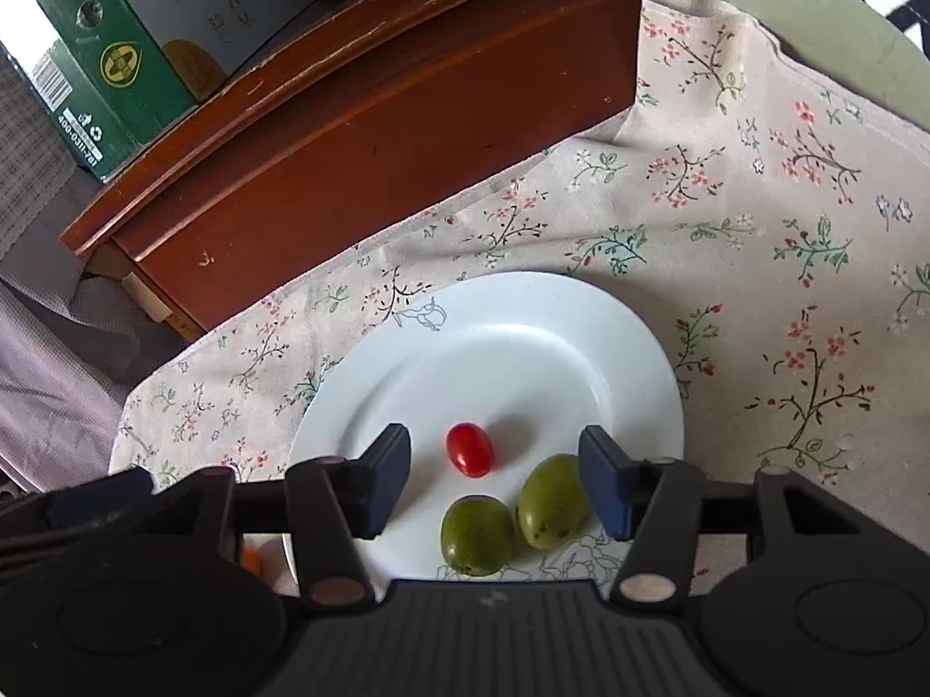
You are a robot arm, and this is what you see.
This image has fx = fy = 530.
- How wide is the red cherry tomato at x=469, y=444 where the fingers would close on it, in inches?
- About 0.8 in.
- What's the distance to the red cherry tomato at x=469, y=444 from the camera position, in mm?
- Close to 227 mm.
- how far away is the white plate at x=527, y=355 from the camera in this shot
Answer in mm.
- 261 mm, roughly.
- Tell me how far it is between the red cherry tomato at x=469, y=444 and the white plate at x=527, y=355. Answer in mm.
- 57 mm or so.
